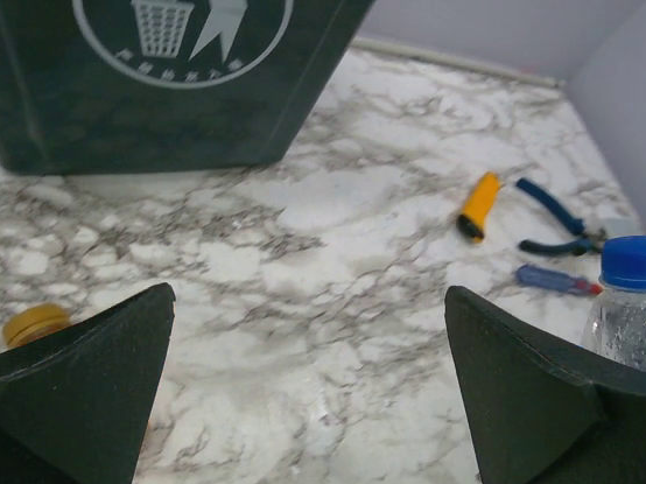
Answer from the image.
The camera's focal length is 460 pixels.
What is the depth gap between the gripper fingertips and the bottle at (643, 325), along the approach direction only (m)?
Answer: 0.022 m
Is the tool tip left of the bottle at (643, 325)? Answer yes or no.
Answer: Yes
